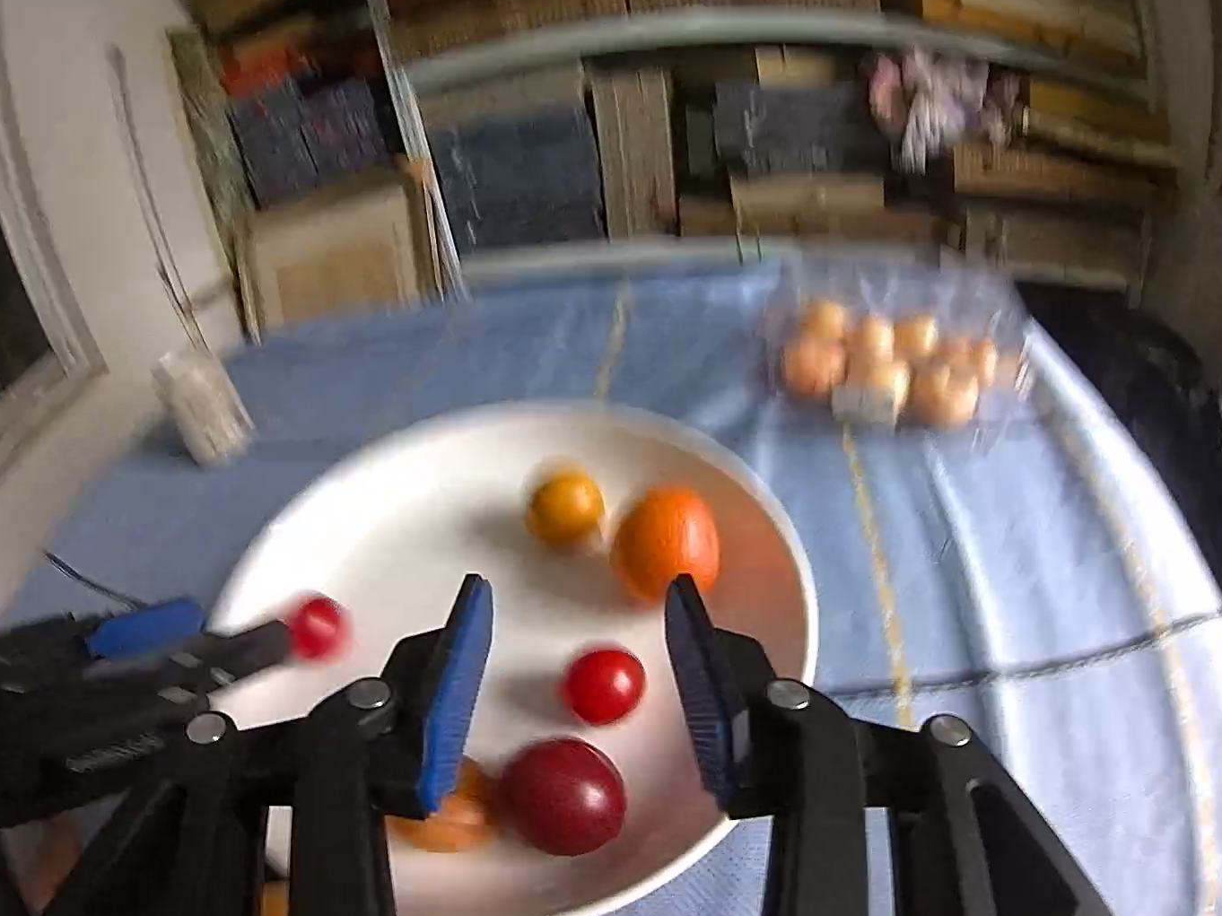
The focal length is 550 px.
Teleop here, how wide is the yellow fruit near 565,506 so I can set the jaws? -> about 3.5 cm
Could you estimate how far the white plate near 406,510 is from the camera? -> about 28.9 cm
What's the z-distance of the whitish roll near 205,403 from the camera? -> about 37.2 cm
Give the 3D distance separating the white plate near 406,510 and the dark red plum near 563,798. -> about 19.0 cm
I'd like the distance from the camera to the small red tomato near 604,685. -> about 17.3 cm
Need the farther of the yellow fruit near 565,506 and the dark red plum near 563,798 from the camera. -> the yellow fruit
